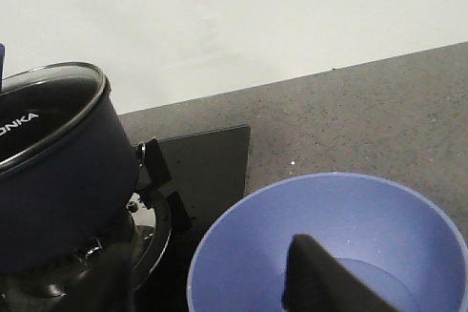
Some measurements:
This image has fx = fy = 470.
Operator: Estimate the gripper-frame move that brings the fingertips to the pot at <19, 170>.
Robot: Using the gripper's own axes, the move from the fingertips to the pot at <19, 170> is 11.7 centimetres to the left, 4.5 centimetres down and 17.0 centimetres forward.
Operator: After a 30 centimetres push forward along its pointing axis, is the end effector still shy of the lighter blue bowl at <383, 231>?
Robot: No.
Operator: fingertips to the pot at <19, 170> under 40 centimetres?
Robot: Yes.
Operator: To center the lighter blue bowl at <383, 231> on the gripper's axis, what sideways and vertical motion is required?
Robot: In the gripper frame, pointing the fingers straight at the lighter blue bowl at <383, 231> calls for a shift of 11.4 centimetres to the right and 8.8 centimetres down.
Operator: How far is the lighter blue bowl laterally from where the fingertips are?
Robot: 11.4 centimetres to the right to line up with the lighter blue bowl.
